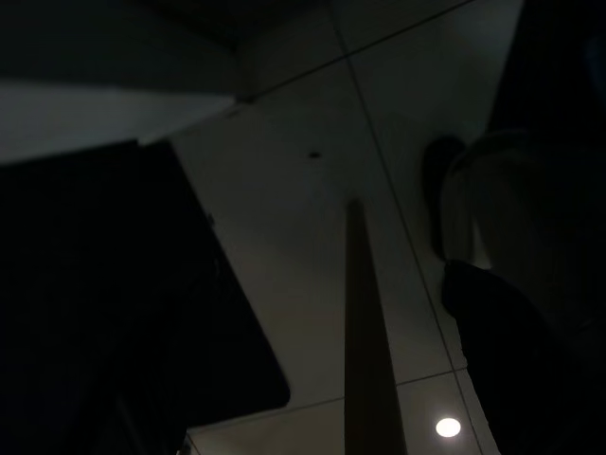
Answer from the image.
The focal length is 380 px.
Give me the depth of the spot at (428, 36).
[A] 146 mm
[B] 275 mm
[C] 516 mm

C

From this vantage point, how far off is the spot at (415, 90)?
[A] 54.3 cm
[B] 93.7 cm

A

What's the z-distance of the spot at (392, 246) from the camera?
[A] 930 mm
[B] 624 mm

B

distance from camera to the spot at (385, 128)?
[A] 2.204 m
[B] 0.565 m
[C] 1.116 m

B

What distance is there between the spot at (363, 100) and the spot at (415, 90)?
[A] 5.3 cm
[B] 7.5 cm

B

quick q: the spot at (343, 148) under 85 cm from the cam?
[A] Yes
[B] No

A

